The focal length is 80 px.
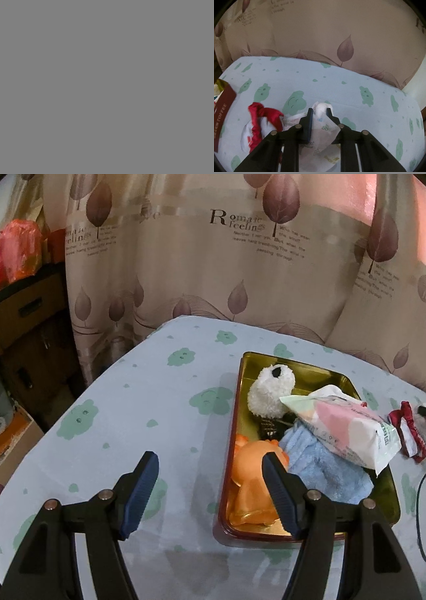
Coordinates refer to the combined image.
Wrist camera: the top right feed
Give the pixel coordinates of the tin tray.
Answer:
[223, 106]

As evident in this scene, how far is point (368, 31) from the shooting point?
0.149 meters

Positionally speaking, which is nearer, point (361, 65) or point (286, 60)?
point (361, 65)

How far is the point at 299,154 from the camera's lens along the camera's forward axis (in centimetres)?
6.9

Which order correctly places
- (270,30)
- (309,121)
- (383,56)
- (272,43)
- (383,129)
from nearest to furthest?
(309,121) → (383,129) → (383,56) → (270,30) → (272,43)

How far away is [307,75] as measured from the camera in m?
0.227

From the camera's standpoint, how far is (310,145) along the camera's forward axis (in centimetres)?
7.1

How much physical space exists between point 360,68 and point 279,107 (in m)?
0.267

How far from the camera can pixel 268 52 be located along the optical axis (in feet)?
0.945

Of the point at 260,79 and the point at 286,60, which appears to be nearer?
the point at 260,79

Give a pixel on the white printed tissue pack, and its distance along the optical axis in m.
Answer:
[321, 132], 0.078 m

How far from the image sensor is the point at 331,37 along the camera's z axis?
20.2 centimetres

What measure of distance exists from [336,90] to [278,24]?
0.274 m

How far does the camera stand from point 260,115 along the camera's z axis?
0.102 m

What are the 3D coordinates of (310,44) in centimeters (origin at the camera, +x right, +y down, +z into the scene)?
(-2.8, -14.5, 23.2)

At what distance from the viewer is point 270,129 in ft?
0.313

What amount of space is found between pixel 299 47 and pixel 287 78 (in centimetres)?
11.6

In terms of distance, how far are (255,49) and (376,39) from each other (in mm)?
516

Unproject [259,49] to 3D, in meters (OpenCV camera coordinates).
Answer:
(-0.299, -0.201, 0.283)
